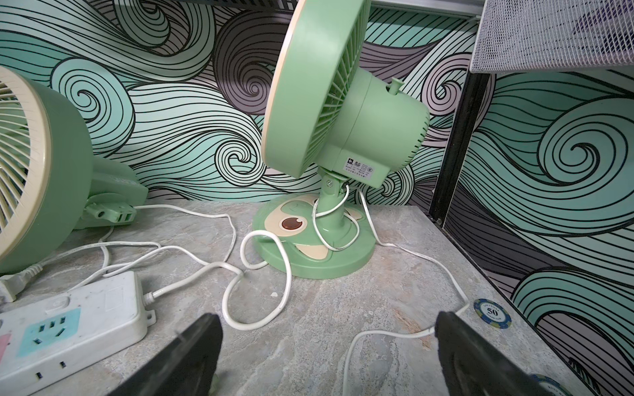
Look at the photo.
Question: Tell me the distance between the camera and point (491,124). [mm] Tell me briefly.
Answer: Looks like 431 millimetres.

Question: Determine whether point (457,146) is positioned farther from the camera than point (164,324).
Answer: yes

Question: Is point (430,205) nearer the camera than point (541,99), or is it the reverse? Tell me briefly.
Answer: Looks like point (541,99).

